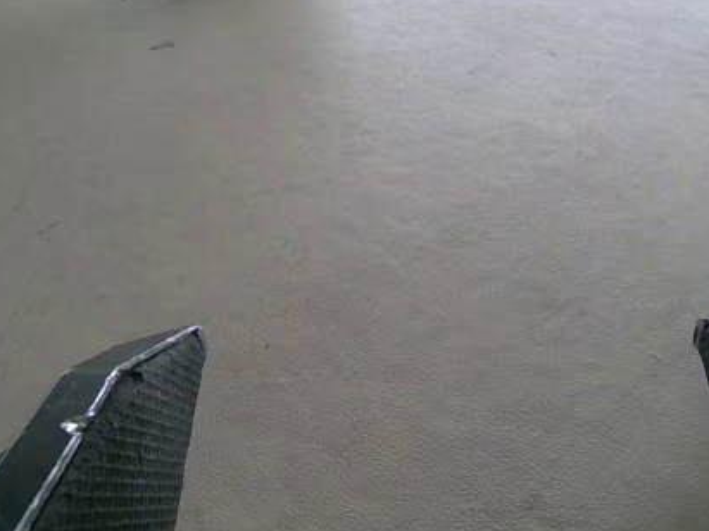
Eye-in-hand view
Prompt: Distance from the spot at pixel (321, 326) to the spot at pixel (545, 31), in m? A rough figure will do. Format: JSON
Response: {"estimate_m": 0.12}

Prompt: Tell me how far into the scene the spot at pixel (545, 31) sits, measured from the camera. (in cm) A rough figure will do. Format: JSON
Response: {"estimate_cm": 20}

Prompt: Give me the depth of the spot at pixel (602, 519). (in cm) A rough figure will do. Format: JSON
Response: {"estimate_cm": 10}

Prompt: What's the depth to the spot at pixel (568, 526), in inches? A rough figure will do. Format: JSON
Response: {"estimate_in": 4}

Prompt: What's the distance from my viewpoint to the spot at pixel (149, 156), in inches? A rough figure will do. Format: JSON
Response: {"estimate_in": 7}

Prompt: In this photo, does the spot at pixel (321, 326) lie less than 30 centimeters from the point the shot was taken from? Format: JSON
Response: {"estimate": true}

